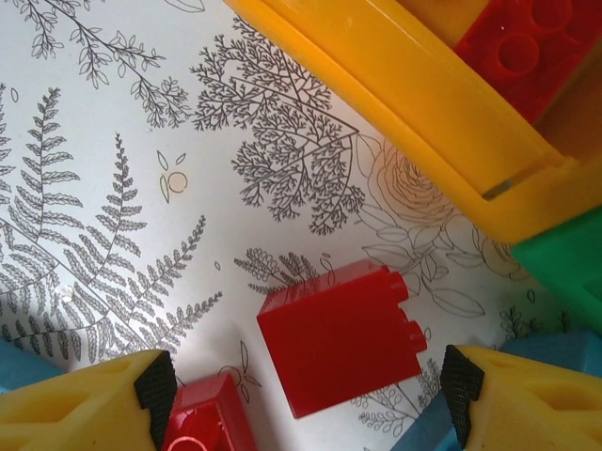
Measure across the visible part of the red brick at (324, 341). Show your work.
Actual size ≈ 3.9 cm
Endpoints: (272, 360), (404, 312)
Apparent size = sqrt((404 - 272)^2 + (360 - 312)^2) = 140 px
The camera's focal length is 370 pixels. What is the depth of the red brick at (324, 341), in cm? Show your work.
Distance = focal length * actual size / apparent size = 370 * 3.9 / 140 = 10.3 cm
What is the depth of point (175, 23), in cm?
13.3
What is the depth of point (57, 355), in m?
0.13
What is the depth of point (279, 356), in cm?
10.2
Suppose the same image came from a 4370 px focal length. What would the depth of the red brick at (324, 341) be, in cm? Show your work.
Distance = focal length * actual size / apparent size = 4370 * 3.9 / 140 = 121.7 cm
